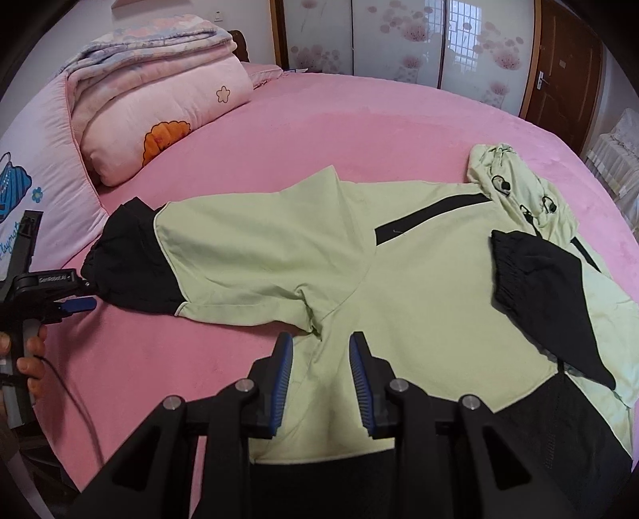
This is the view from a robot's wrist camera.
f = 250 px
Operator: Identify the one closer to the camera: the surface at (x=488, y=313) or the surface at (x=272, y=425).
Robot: The surface at (x=272, y=425).
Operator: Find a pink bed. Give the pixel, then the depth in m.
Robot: (x=320, y=132), 0.460 m
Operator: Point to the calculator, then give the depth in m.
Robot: I don't see the calculator anywhere in the frame.
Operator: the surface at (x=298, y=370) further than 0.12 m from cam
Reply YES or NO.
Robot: YES.
